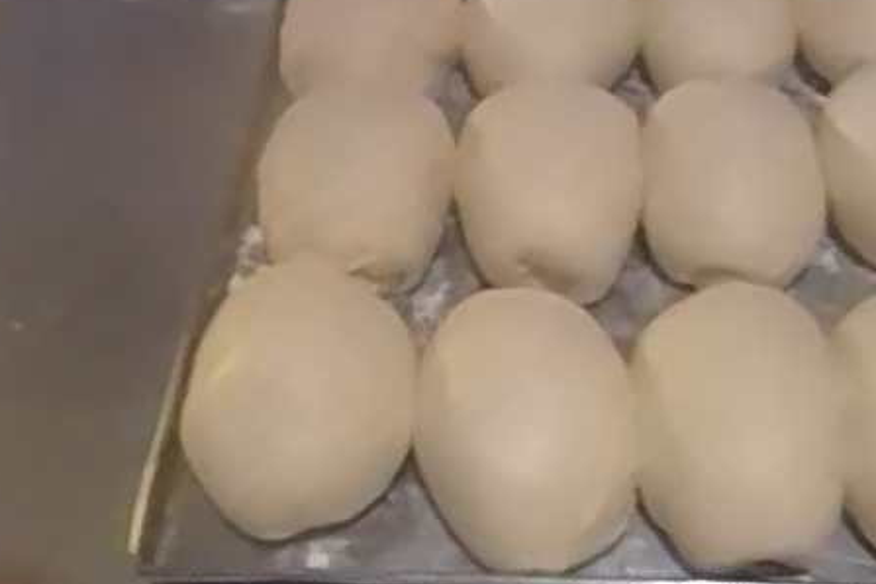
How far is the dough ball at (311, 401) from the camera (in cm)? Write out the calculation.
Endpoints: (290, 260), (290, 538)
Actual size ≈ 11.5 cm
Apparent size = 538 − 260 = 278 px
Focal length ≈ 1340 px
Depth = focal length × actual size / apparent size = 1340 × 11.5 / 278 = 55.4 cm
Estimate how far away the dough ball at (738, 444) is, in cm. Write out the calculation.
Endpoints: (736, 282), (736, 569)
Actual size ≈ 11.8 cm
Apparent size = 569 − 282 = 287 px
Depth = focal length × actual size / apparent size = 1340 × 11.8 / 287 = 55.1 cm
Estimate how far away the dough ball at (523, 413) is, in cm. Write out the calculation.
Endpoints: (523, 288), (523, 573)
Actual size ≈ 11.6 cm
Apparent size = 573 − 288 = 285 px
Depth = focal length × actual size / apparent size = 1340 × 11.6 / 285 = 54.5 cm
